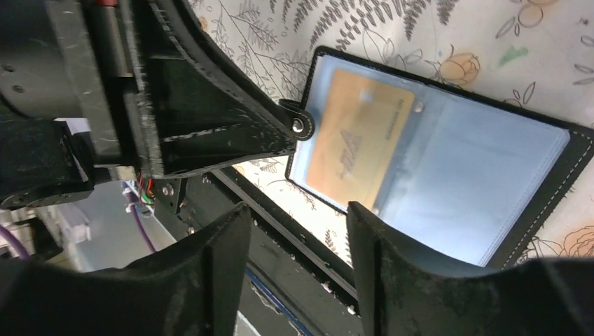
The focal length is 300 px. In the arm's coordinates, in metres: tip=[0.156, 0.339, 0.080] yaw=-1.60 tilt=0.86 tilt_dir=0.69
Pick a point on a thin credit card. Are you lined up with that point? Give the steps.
Thin credit card: pixel (368, 105)
Going straight down, the gripper lands at: (360, 177)
Offset right in the picture ≈ 0.005 m
Offset up in the picture ≈ 0.047 m
Picture right, in the arm's axes = (cos(yaw), sin(yaw)) = (cos(-1.60), sin(-1.60)) = (-0.029, -1.000)
Picture up, in the arm's axes = (-sin(yaw), cos(yaw)) = (1.000, -0.029)
Move = offset right * picture right + offset up * picture up = 0.005 * (-0.029, -1.000) + 0.047 * (1.000, -0.029) = (0.047, -0.006) m
Goal = tip + move = (0.156, 0.339) + (0.047, -0.006) = (0.203, 0.333) m
Length of the move = sqrt(0.047^2 + (-0.006)^2) = 0.047 m
Lined up (within 0.02 m)? 0.047 >= 0.02, so no
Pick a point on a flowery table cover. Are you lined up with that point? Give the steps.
Flowery table cover: pixel (503, 48)
Going straight down, the gripper lands at: (360, 177)
Offset right in the picture ≈ 0.069 m
Offset up in the picture ≈ 0.076 m
Picture right, in the arm's axes = (cos(yaw), sin(yaw)) = (cos(-1.60), sin(-1.60)) = (-0.029, -1.000)
Picture up, in the arm's axes = (-sin(yaw), cos(yaw)) = (1.000, -0.029)
Move = offset right * picture right + offset up * picture up = 0.069 * (-0.029, -1.000) + 0.076 * (1.000, -0.029) = (0.074, -0.071) m
Goal = tip + move = (0.156, 0.339) + (0.074, -0.071) = (0.230, 0.268) m
Length of the move = sqrt(0.074^2 + (-0.071)^2) = 0.103 m
Lined up (within 0.02 m)? 0.103 >= 0.02, so no
